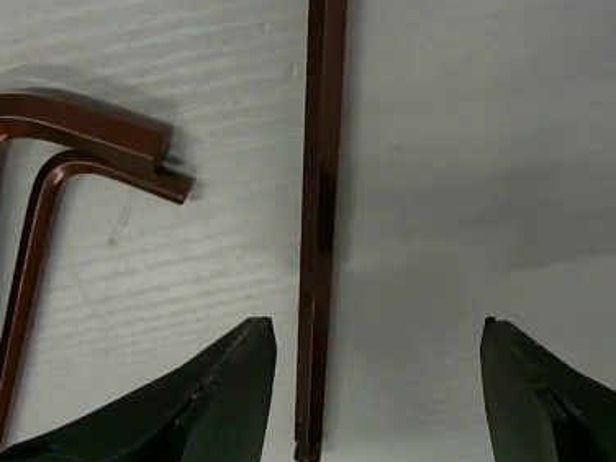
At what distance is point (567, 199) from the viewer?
0.487 feet

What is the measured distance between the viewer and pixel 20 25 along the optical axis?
0.145 meters

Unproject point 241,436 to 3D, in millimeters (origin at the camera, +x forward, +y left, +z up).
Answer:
(117, 12, -37)

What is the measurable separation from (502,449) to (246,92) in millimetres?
92

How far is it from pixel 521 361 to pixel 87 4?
0.114 m

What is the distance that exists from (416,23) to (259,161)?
4.7cm

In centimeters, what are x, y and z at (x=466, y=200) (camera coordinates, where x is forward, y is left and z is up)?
(15.1, -3.8, 0.7)

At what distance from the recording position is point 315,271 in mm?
159

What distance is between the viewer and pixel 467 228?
0.154m

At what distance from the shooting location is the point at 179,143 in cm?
15.3

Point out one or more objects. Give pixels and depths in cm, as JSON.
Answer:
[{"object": "lone key", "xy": [323, 148], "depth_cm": 14.6}]

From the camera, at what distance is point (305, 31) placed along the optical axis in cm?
13.9

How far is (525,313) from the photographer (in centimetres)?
16.3

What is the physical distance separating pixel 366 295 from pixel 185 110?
0.206 ft

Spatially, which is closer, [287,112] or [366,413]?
[287,112]

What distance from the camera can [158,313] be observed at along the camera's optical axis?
174 mm

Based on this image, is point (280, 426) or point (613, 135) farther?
point (280, 426)

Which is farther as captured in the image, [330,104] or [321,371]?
[321,371]
